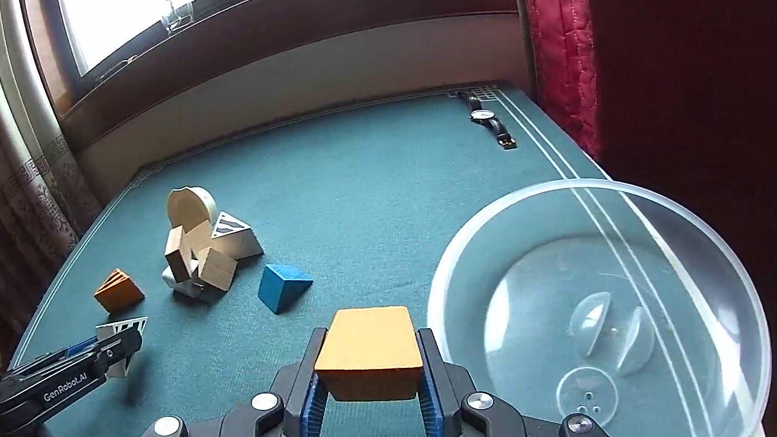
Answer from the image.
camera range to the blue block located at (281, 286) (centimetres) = 23.1
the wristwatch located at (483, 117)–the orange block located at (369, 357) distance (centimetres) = 37.5
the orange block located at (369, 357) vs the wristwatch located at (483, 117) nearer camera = orange block
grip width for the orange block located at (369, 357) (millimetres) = 30
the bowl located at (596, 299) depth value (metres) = 0.182
